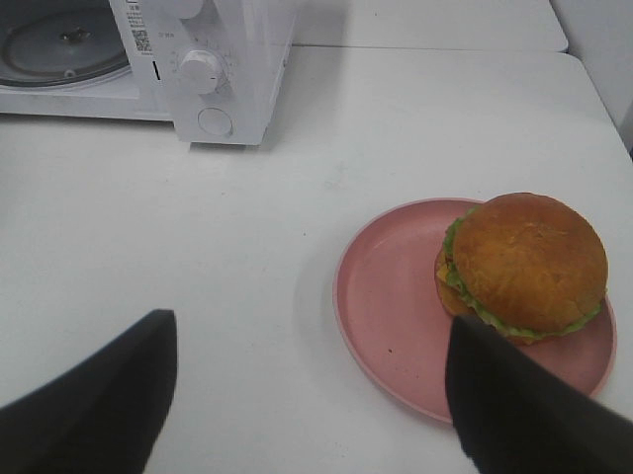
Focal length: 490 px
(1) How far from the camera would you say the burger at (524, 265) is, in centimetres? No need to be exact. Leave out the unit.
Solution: 28
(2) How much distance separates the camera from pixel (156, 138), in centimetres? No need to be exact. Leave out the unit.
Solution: 57
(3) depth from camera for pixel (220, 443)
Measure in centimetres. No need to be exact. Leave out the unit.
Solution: 34
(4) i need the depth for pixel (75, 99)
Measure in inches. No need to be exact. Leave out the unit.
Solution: 21
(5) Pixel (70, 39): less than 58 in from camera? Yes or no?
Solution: Yes
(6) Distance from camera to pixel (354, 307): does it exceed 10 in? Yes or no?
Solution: Yes
